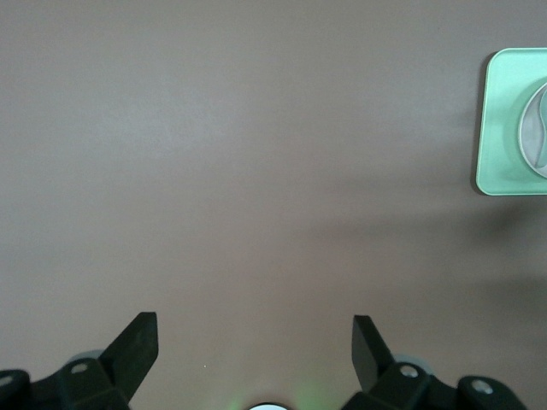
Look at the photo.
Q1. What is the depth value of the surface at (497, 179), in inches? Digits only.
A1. 25

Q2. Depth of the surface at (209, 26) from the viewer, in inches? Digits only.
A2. 23

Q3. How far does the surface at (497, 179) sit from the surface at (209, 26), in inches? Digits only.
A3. 24

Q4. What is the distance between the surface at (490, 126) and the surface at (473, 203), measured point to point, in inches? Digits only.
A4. 6

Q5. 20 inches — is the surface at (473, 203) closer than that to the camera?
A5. no

